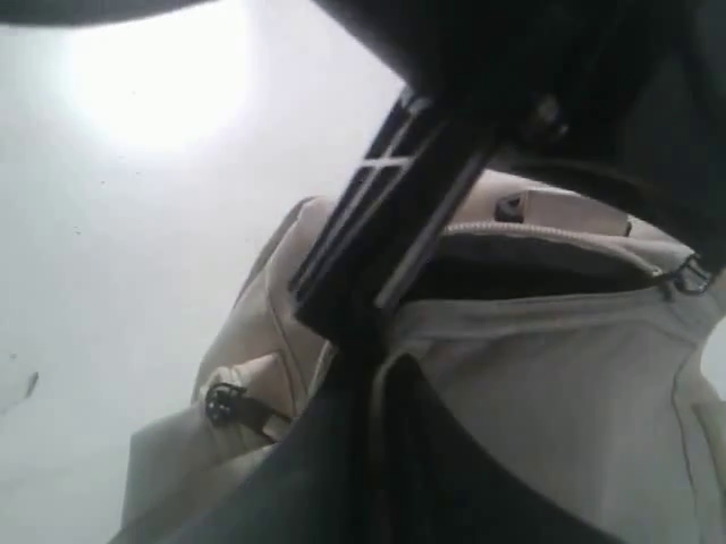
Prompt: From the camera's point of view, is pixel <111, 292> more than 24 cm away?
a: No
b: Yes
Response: b

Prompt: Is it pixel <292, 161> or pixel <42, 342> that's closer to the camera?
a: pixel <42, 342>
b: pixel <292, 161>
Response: a

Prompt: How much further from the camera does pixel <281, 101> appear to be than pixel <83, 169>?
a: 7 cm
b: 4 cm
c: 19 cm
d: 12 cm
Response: d

